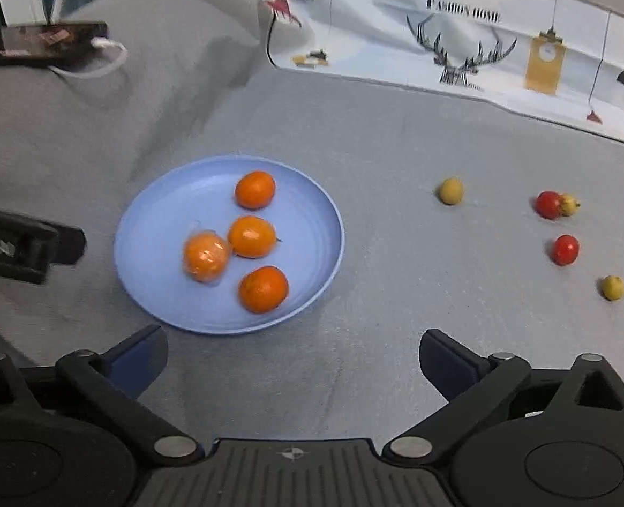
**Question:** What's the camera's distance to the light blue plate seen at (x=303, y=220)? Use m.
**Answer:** The light blue plate seen at (x=303, y=220) is at a depth of 0.371 m.

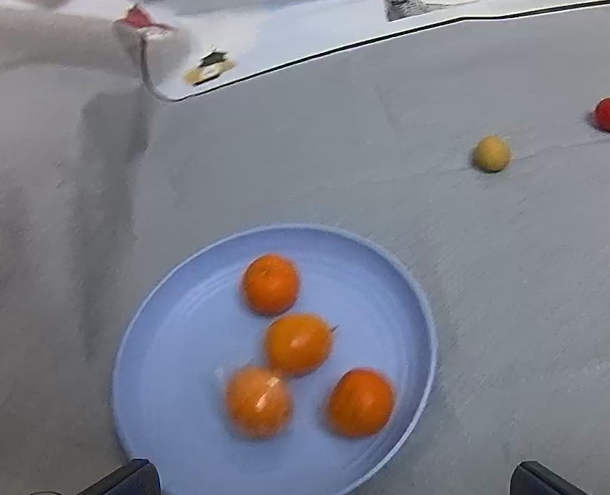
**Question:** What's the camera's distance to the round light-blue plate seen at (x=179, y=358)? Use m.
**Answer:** The round light-blue plate seen at (x=179, y=358) is at a depth of 0.341 m.

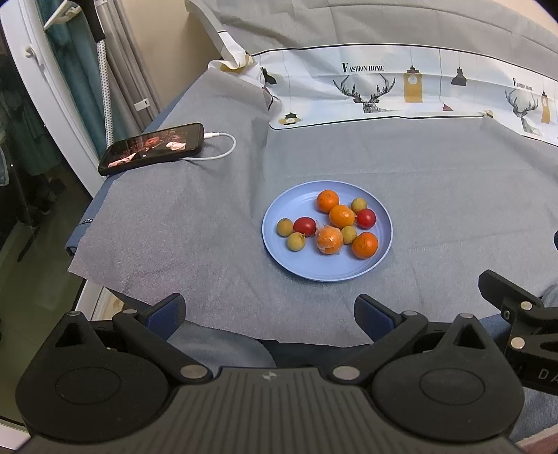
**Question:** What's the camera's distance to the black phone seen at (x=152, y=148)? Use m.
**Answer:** The black phone seen at (x=152, y=148) is at a depth of 0.327 m.

